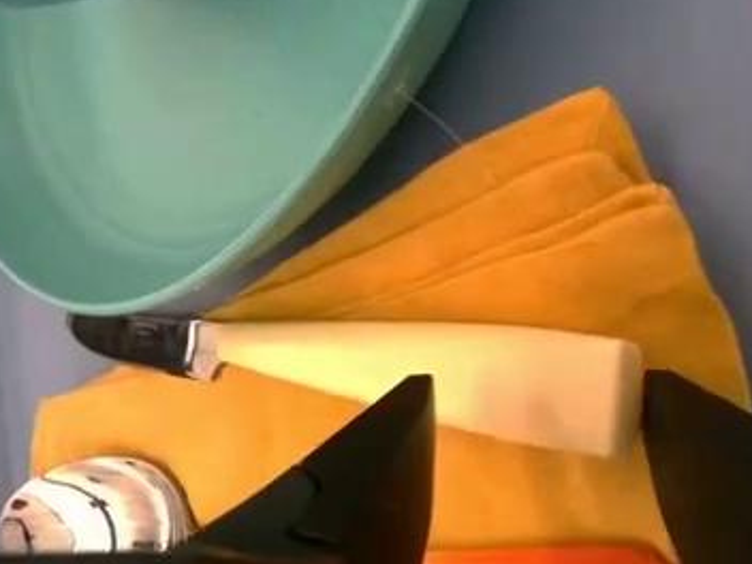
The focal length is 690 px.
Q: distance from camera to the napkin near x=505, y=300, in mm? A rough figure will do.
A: 123 mm
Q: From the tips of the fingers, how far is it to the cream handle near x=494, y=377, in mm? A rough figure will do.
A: 7 mm
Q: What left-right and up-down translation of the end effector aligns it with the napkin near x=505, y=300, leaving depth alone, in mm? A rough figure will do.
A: 3 mm to the left / 9 mm up
